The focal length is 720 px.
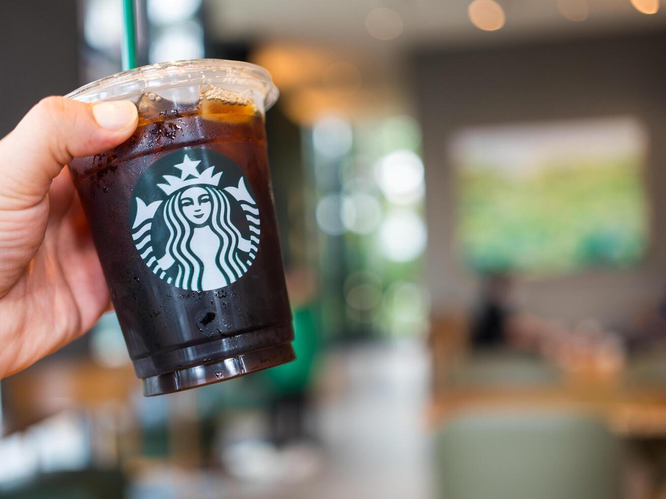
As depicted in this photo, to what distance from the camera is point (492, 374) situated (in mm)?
3761

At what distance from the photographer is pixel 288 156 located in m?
7.62

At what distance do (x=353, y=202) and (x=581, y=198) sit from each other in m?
6.41

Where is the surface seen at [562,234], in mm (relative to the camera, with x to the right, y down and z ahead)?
(2182, -138, 6872)

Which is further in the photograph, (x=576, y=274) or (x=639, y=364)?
(x=576, y=274)

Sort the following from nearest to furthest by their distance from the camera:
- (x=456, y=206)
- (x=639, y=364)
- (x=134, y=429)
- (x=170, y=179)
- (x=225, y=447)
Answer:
1. (x=170, y=179)
2. (x=639, y=364)
3. (x=134, y=429)
4. (x=225, y=447)
5. (x=456, y=206)

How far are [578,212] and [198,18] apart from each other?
3939 millimetres

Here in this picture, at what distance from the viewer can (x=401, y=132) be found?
530 inches

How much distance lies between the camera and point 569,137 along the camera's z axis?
22.7 feet

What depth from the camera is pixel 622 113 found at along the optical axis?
22.5ft

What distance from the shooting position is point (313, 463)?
5.52 meters

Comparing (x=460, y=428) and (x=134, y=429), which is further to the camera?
(x=134, y=429)

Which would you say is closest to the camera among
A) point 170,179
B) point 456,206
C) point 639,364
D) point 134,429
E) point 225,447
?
point 170,179

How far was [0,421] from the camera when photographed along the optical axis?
120 inches

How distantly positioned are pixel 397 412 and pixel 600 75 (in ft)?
12.6

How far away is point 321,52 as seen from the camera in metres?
7.44

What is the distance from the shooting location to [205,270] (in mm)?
636

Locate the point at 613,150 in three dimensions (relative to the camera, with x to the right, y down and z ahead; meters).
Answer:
(2.66, -0.94, 6.87)

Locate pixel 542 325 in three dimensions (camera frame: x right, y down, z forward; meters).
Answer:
(1.70, 0.62, 5.86)

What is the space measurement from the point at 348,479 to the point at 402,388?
372cm

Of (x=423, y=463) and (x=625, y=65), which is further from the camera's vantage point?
(x=625, y=65)

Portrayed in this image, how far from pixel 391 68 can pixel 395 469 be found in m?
4.93

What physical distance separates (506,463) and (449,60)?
5570 millimetres
